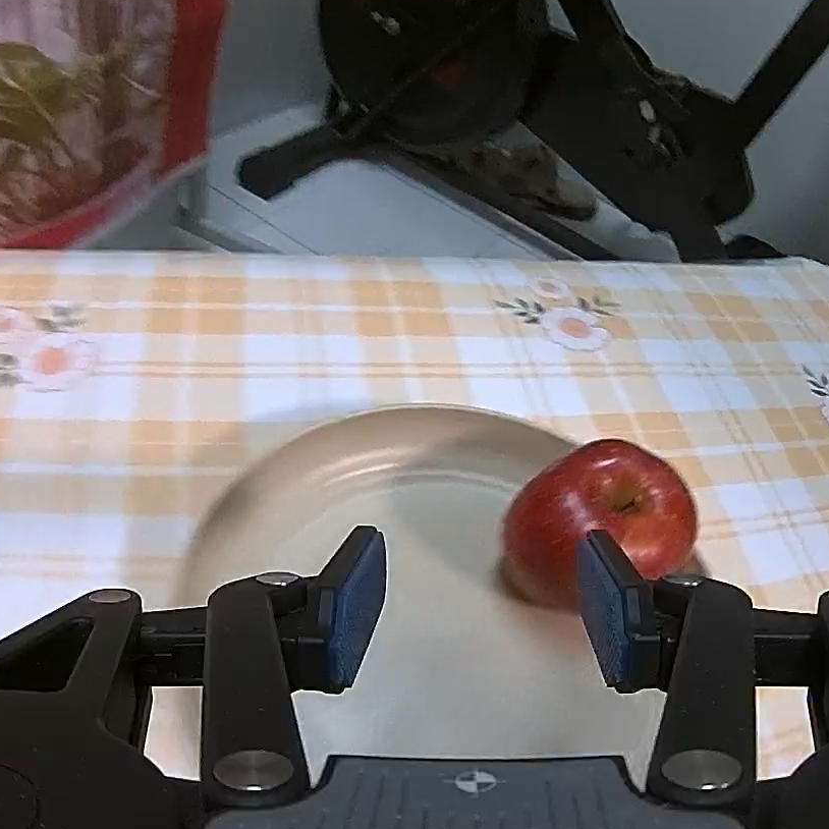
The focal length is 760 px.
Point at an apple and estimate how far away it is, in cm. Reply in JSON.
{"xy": [614, 487], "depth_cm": 25.5}
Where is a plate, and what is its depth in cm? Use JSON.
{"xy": [467, 671], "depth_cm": 25.3}
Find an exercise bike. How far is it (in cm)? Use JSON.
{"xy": [444, 50], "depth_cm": 120.0}
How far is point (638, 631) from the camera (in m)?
0.102
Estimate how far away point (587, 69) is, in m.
1.119
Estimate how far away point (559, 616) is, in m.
0.275
